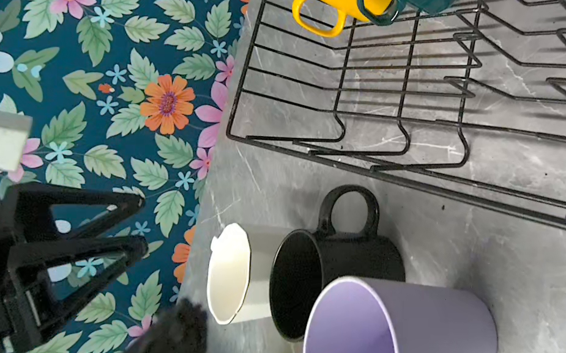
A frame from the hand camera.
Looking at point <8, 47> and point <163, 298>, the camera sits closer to point <8, 47>.
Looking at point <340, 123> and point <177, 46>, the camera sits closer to point <340, 123>.
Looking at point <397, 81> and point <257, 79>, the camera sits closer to point <397, 81>.
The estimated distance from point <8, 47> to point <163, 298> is 473 millimeters.
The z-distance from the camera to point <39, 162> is 782 millimeters.
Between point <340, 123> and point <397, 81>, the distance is 97 millimeters.
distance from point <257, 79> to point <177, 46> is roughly 221 millimeters
